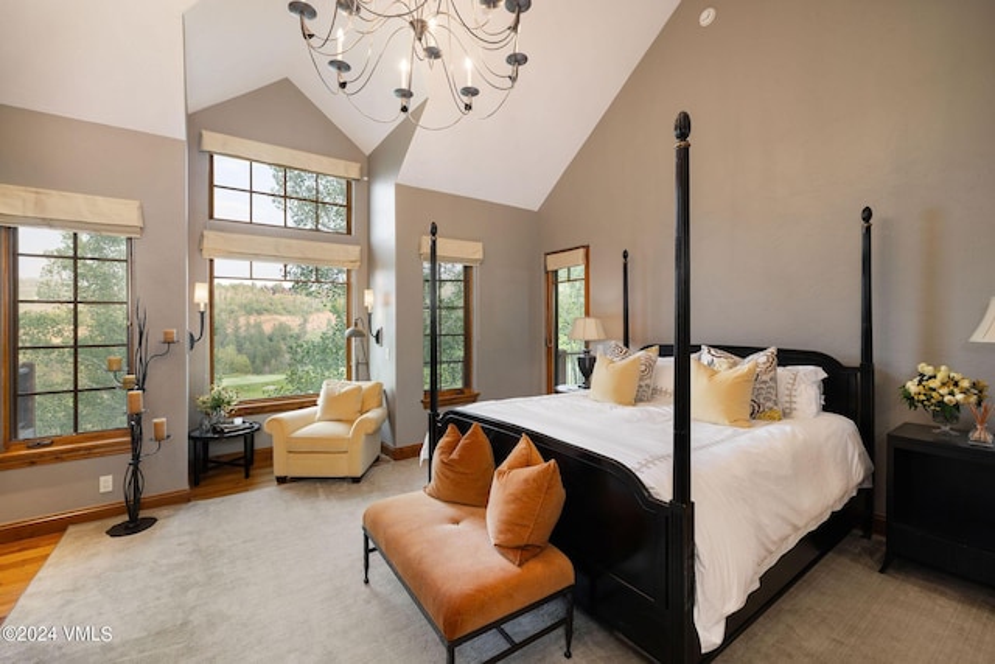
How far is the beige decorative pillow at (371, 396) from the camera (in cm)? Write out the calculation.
Endpoints: (370, 381), (370, 410)
Actual size ≈ 29.2 cm
Apparent size = 410 − 381 = 29 px
Focal length ≈ 420 px
Distance = focal length × actual size ÷ apparent size = 420 × 29.2 ÷ 29 = 422.9 cm
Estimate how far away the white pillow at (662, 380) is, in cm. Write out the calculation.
Endpoints: (665, 357), (662, 404)
Actual size ≈ 37.7 cm
Apparent size = √((665 − 662)² + (404 − 357)²) = 47 px
Distance = focal length × actual size ÷ apparent size = 420 × 37.7 ÷ 47 = 336.9 cm
